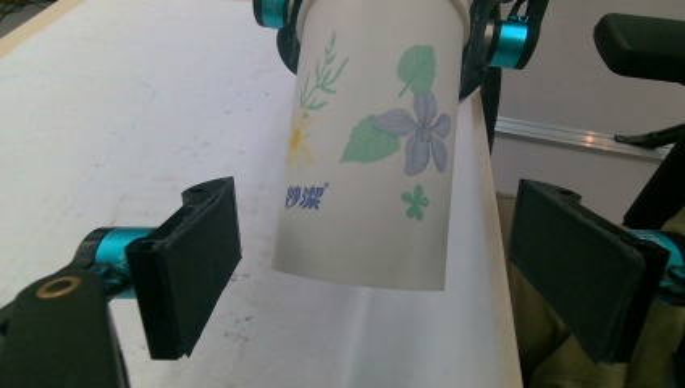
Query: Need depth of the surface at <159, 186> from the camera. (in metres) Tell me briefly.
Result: From the viewpoint of this photo, the surface at <159, 186> is 0.27 metres away.
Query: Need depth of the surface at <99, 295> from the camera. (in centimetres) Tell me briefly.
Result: Looking through the camera, the surface at <99, 295> is about 6 centimetres away.
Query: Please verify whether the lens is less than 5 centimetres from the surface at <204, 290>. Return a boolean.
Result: False
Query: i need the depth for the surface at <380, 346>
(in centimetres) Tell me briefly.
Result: From where the picture was taken, the surface at <380, 346> is about 20 centimetres away.
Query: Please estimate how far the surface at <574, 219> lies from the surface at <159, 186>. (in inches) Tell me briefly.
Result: Taking depth into account, the surface at <574, 219> and the surface at <159, 186> are 11 inches apart.
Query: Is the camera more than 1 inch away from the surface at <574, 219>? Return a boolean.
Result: True
